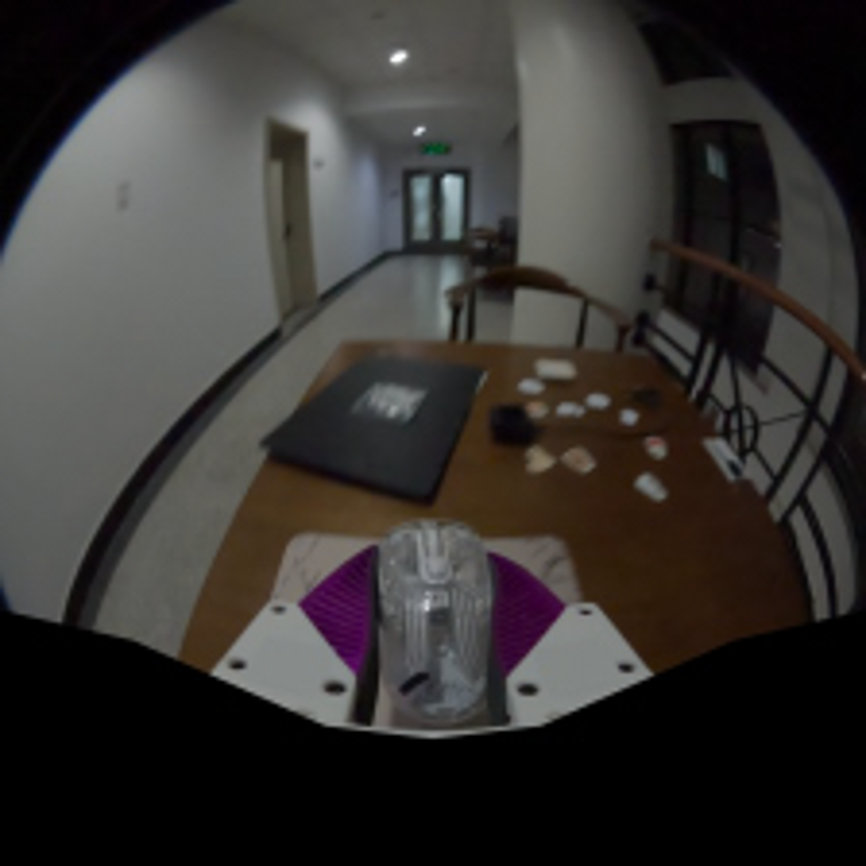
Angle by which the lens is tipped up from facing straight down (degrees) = 53
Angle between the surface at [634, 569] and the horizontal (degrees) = 0
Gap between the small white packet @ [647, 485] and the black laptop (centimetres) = 22.8
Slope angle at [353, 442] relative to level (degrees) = 3
